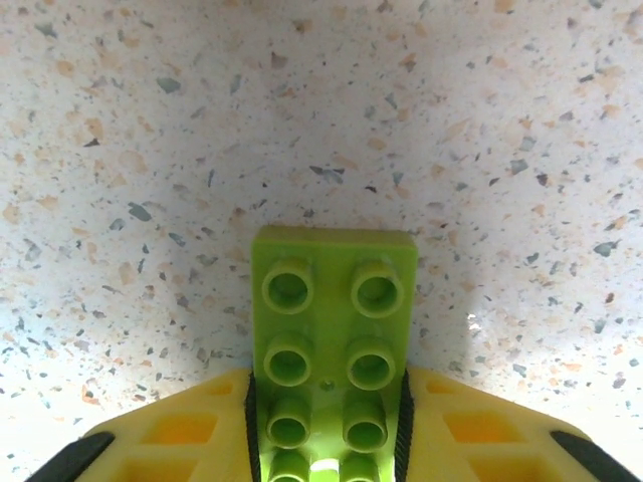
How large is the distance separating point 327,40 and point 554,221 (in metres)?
0.057

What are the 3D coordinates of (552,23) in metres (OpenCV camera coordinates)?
(0.040, -0.039, 0.068)

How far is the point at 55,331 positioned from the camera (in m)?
0.092

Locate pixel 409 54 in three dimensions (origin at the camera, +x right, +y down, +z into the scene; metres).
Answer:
(0.016, -0.034, 0.071)

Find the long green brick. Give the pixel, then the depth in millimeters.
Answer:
(333, 301), 78 millimeters

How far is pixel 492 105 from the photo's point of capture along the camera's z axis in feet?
0.239

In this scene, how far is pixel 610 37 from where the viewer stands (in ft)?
0.225

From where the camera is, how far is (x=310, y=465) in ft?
0.301

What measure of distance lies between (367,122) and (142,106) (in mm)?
43

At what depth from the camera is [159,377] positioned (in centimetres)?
9.5

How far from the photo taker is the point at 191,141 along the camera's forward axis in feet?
0.252

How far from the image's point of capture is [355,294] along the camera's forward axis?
2.88 inches

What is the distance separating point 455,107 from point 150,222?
0.214 ft

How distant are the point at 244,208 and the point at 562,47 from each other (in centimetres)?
6.6

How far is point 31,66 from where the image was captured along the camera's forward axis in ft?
0.242
